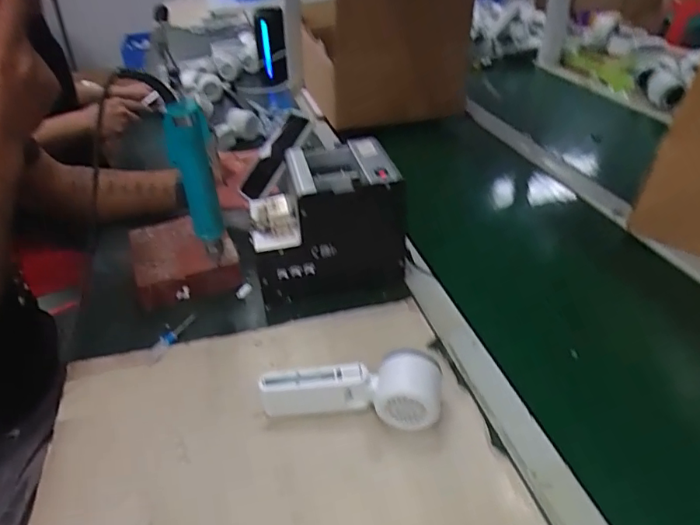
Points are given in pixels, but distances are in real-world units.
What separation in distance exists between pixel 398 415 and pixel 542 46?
127.8cm

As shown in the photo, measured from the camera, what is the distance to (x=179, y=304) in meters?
0.655

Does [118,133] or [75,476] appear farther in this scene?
[118,133]

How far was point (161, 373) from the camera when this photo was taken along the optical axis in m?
0.552

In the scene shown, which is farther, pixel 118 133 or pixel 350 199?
pixel 118 133

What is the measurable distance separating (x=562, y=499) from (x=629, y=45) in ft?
4.868

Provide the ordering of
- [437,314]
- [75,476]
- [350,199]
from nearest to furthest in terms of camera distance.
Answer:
[75,476]
[350,199]
[437,314]

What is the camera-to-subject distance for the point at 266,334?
602mm

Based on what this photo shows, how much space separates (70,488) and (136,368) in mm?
140

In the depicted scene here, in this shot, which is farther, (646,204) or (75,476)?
(646,204)

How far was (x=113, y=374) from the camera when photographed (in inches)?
21.63

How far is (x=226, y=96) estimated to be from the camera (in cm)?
134.4

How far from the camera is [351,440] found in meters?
0.486

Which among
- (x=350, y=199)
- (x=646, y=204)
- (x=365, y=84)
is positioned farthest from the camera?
(x=365, y=84)

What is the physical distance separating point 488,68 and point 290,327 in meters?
1.148

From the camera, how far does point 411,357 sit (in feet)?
1.615

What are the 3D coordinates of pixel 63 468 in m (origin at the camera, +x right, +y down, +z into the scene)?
(-0.261, 0.188, 0.462)

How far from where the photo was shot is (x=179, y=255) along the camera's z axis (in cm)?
70.9

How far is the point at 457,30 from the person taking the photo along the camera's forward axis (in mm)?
929

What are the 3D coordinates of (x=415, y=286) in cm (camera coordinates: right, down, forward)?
(8.1, 3.1, 67.4)

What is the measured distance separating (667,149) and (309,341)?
19.65 inches

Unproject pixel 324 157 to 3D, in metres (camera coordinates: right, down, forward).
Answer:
(-0.034, -0.136, 0.680)

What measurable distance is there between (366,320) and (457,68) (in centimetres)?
61.8
